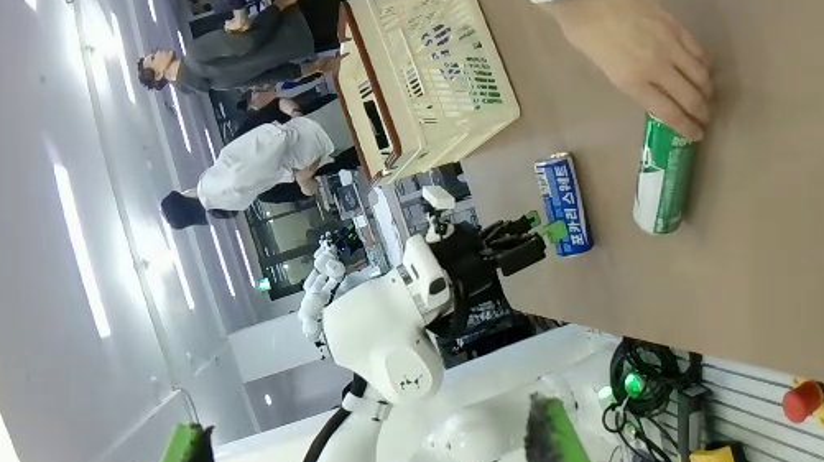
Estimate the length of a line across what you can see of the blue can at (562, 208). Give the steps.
Real size ≈ 13.6 cm
Edge pixels: (550, 158), (574, 255)
Size in the image = sqrt((574 - 550)^2 + (255 - 158)^2) = 100 px
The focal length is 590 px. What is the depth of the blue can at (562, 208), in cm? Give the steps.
Distance = focal length * real size / size in the image = 590 * 13.6 / 100 = 80.2 cm
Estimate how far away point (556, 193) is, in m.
0.759
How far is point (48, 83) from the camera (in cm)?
313.8
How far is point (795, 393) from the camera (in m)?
0.494
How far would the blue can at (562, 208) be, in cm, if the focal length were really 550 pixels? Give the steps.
Distance = focal length * real size / size in the image = 550 * 13.6 / 100 = 74.8 cm
